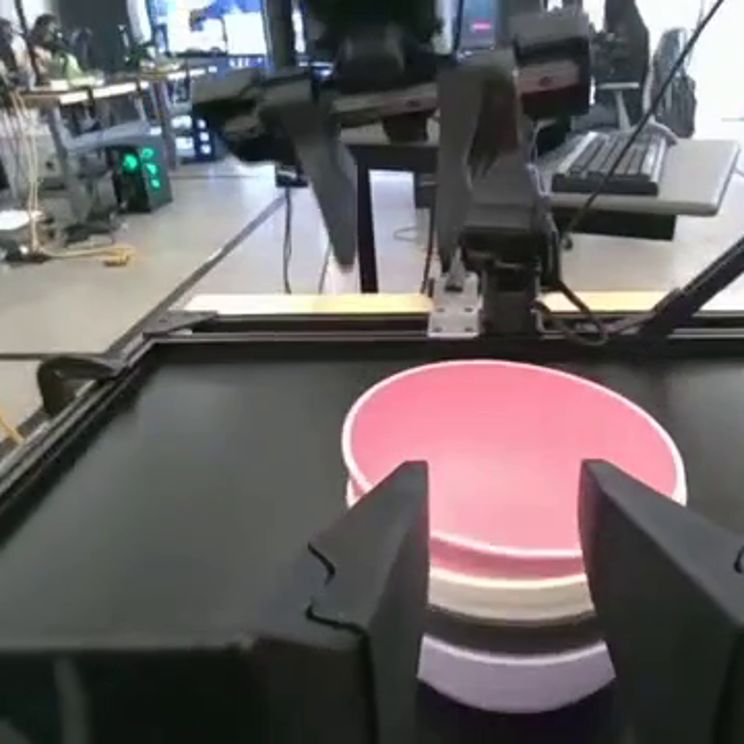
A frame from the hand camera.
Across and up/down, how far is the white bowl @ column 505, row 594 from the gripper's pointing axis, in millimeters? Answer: Right by 11 mm, then down by 102 mm.
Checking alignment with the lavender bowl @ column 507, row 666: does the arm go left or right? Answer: Right.
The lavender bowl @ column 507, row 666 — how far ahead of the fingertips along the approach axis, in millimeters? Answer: Around 108 mm.
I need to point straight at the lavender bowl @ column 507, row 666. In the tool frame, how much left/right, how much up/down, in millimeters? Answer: Right by 13 mm, then down by 138 mm.
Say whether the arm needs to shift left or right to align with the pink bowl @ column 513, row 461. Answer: Right.
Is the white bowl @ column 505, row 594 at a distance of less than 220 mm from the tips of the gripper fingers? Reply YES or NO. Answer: YES.
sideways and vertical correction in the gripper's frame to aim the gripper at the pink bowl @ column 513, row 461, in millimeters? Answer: Right by 26 mm, then down by 111 mm.
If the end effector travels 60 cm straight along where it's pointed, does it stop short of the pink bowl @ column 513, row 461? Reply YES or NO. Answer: NO.
